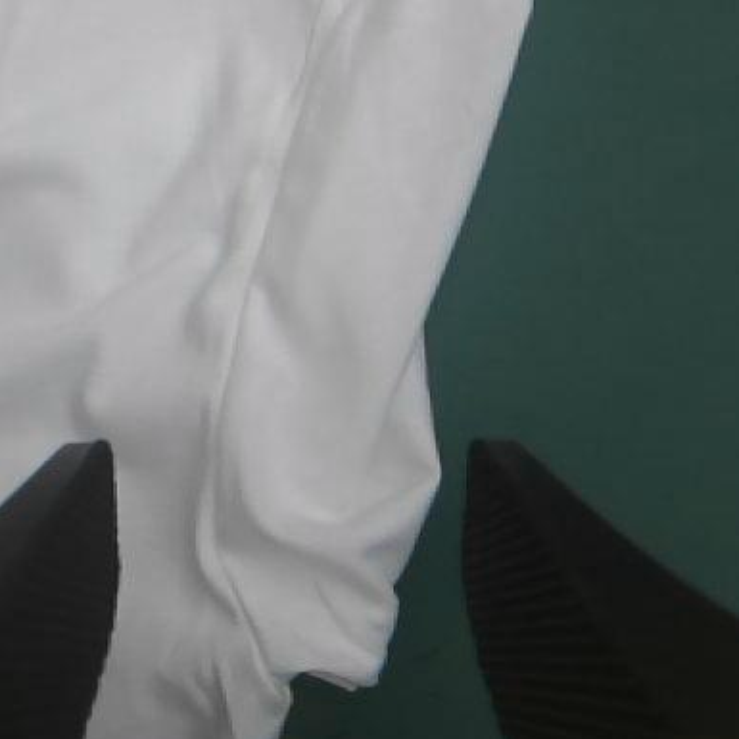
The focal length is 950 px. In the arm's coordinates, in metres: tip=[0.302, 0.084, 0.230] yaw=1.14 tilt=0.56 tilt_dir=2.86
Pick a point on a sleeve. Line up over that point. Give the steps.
Sleeve: pixel (323, 486)
Where the gripper would land: (320, 477)
Gap right in the image ≈ 0.000 m
Gap up in the image ≈ -0.003 m
Image right, in the arm's axes = (cos(yaw), sin(yaw)) = (cos(1.14), sin(1.14)) = (0.418, 0.909)
Image up, in the arm's axes = (-sin(yaw), cos(yaw)) = (-0.909, 0.418)
Move = gap right × image right + gap up × image up = 0.000 × (0.418, 0.909) + (-0.003) × (-0.909, 0.418) = (0.003, -0.001) m
Target = tip + move = (0.302, 0.084) + (0.003, -0.001) = (0.305, 0.083) m
Distance to move = √(0.003² + (-0.001)²) = 0.003 m
Already lined up (within 0.02 m)? 0.003 < 0.02, so yes
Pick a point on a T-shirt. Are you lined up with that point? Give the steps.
T-shirt: pixel (64, 143)
Where the gripper would land: (320, 477)
Gap right in the image ≈ -0.079 m
Gap up in the image ≈ 0.097 m
Image right, in the arm's axes = (cos(yaw), sin(yaw)) = (cos(1.14), sin(1.14)) = (0.418, 0.909)
Image up, in the arm's axes = (-sin(yaw), cos(yaw)) = (-0.909, 0.418)
Move = gap right × image right + gap up × image up = -0.079 × (0.418, 0.909) + 0.097 × (-0.909, 0.418) = (-0.121, -0.031) m
Target = tip + move = (0.302, 0.084) + (-0.121, -0.031) = (0.181, 0.053) m
Distance to move = √((-0.121)² + (-0.031)²) = 0.125 m
Lined up (within 0.02 m)? 0.125 ≥ 0.02, so no
